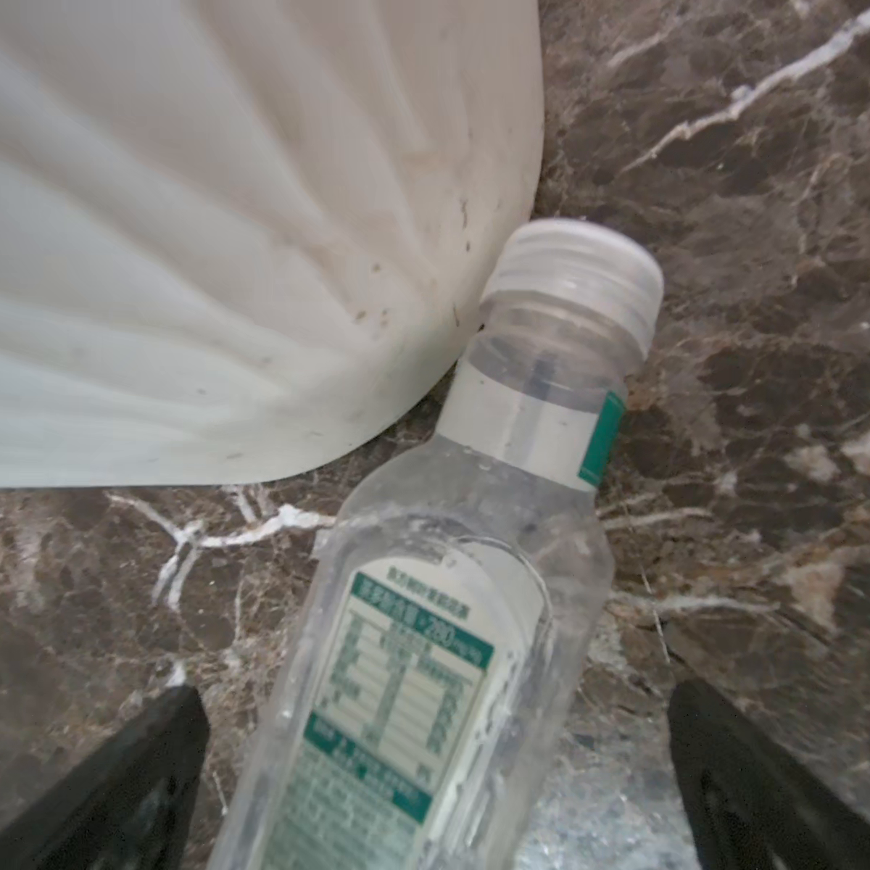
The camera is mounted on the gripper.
Before grasping the round off-white ribbed plastic bin at (43, 263), does the gripper need to go left? (Y/N)
Y

